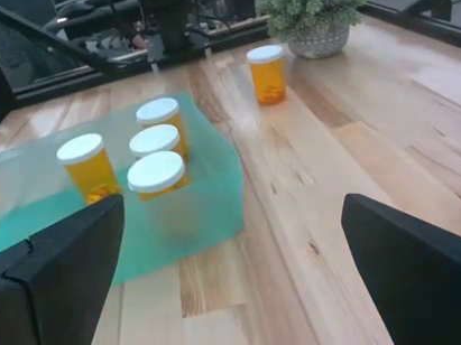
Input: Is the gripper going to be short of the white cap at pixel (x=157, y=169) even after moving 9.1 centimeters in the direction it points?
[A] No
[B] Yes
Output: B
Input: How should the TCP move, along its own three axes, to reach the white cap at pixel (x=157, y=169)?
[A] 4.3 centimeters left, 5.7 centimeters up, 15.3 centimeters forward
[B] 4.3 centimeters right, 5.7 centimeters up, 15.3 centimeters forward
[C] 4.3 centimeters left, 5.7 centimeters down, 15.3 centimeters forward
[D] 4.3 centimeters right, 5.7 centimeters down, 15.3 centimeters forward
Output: C
